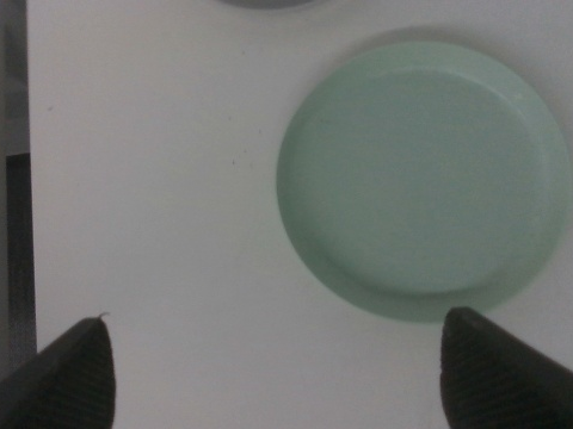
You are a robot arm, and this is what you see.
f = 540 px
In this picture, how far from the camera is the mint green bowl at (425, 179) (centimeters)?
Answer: 38 cm
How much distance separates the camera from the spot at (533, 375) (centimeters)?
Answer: 9 cm
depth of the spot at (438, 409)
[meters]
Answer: 0.35 m
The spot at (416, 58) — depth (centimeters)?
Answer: 39 cm
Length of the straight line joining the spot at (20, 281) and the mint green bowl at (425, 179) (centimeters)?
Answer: 32 cm
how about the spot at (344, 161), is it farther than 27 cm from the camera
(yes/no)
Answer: yes
